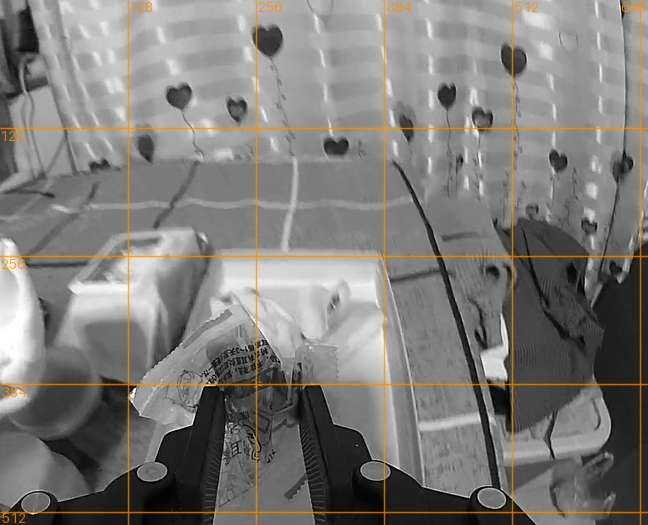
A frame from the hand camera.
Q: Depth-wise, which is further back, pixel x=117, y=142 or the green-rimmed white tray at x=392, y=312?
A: Pixel x=117, y=142.
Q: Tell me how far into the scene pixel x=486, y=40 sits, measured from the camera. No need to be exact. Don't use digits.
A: Fifty-eight centimetres.
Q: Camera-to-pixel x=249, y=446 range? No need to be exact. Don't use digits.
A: Eleven centimetres.
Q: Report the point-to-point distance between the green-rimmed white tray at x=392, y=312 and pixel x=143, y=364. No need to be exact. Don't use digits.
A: Nineteen centimetres.
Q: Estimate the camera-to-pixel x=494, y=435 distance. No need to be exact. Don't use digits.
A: Twenty-three centimetres.
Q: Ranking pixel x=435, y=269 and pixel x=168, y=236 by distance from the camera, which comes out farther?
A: Pixel x=435, y=269.
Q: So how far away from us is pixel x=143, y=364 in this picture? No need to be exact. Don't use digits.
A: Twenty-three centimetres.
